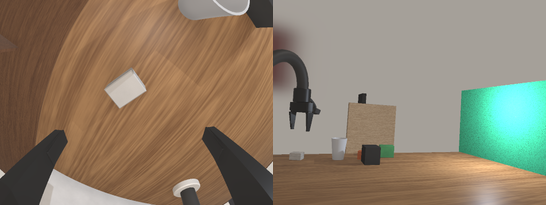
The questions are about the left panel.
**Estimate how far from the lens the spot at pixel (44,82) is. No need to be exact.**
102 cm

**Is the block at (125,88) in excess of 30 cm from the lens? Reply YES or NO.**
NO

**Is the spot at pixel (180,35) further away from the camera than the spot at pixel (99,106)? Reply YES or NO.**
NO

